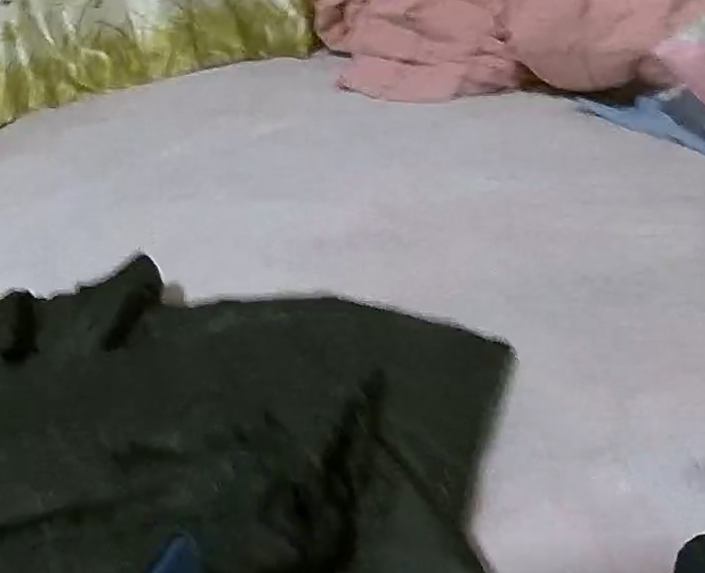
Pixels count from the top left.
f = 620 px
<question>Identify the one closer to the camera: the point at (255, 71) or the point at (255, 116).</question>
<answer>The point at (255, 116)</answer>
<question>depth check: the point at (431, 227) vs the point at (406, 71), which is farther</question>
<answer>The point at (406, 71)</answer>
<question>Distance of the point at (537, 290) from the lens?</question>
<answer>~0.392 m</answer>
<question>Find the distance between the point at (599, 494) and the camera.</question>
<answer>~0.242 m</answer>
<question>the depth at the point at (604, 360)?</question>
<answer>~0.320 m</answer>
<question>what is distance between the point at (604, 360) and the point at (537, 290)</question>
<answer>~0.083 m</answer>
